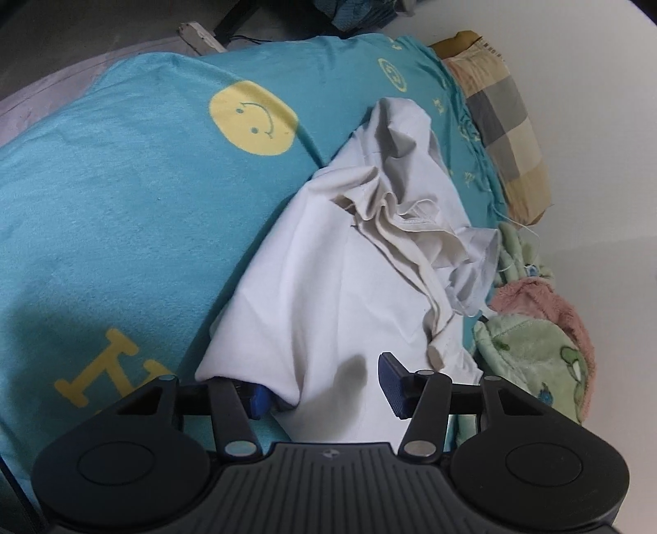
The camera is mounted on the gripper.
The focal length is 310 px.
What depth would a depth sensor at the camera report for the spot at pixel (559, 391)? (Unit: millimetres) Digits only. 453
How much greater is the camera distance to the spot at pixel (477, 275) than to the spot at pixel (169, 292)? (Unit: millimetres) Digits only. 167
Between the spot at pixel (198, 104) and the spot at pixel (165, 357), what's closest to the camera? spot at pixel (165, 357)
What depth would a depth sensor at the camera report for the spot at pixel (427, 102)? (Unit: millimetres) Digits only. 533
